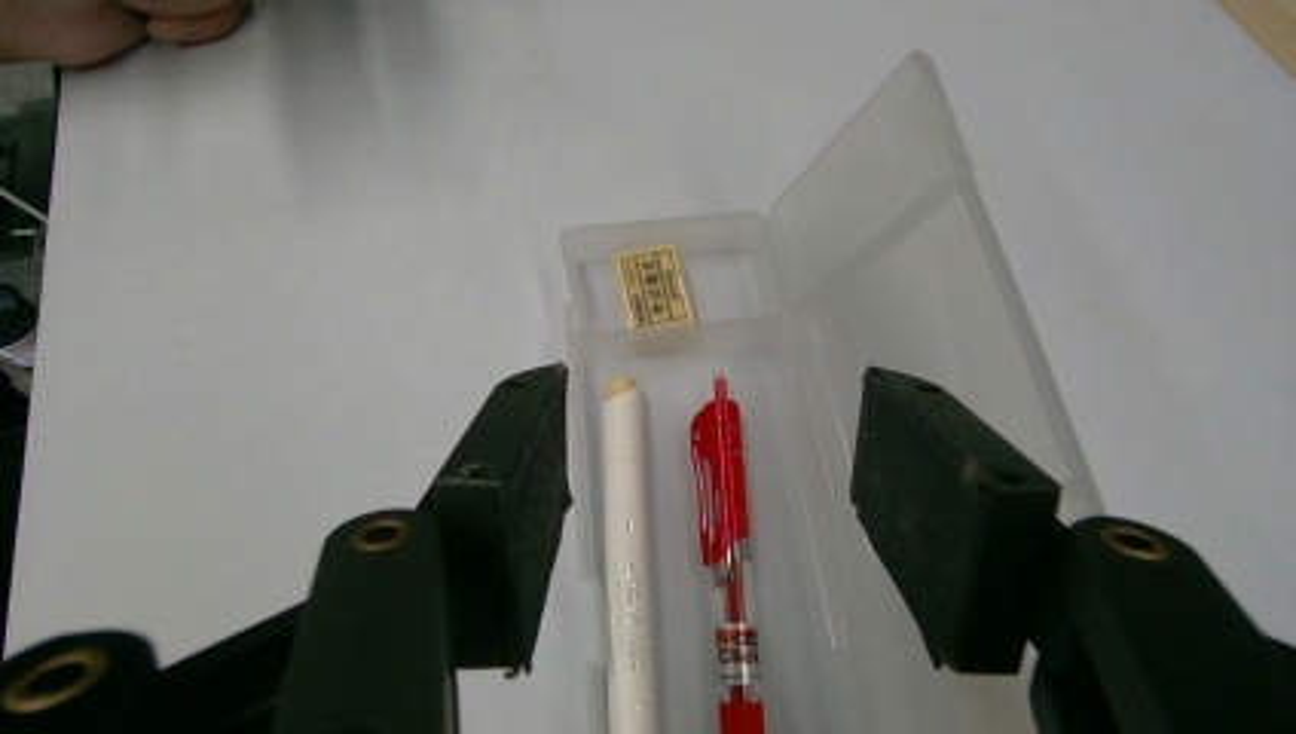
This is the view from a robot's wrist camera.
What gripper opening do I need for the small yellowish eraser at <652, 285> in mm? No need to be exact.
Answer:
Roughly 22 millimeters.
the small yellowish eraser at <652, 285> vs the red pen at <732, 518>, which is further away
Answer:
Farther: the small yellowish eraser
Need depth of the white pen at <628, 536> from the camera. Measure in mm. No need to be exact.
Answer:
The white pen at <628, 536> sits about 198 millimeters away.
